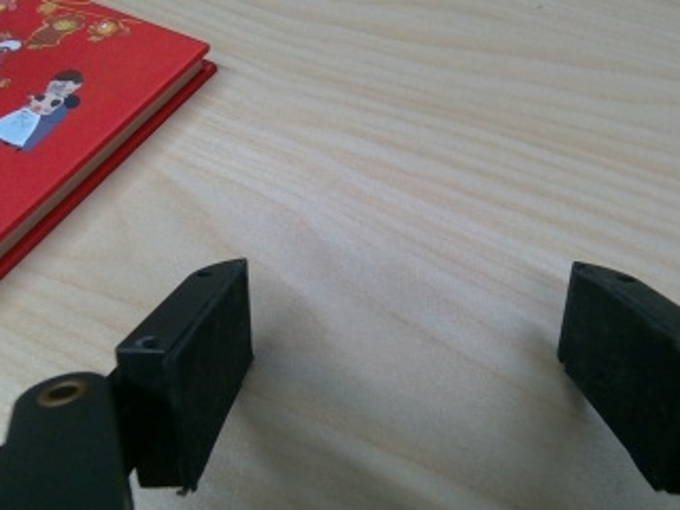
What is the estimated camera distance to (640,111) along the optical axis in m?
0.14

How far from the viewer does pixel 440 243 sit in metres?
0.12

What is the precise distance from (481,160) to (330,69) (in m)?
0.06

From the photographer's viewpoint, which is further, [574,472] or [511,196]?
[511,196]

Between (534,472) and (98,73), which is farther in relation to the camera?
(98,73)

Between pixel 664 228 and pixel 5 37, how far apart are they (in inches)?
7.99

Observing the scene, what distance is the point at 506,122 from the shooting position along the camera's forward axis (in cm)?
13.9

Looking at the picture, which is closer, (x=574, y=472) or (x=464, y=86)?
(x=574, y=472)

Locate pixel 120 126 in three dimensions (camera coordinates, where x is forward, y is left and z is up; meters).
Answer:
(0.129, 0.060, 0.035)

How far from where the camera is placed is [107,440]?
0.05 metres

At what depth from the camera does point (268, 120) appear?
143mm

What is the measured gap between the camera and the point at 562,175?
128 millimetres

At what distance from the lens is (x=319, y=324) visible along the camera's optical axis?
0.357ft

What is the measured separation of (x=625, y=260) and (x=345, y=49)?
11.1 centimetres

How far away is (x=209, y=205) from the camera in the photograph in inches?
5.02

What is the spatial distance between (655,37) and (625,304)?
5.48 inches

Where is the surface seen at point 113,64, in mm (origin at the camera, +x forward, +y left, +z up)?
(141, 68, 57)

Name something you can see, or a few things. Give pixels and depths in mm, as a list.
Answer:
- red book (7, 137): 127 mm
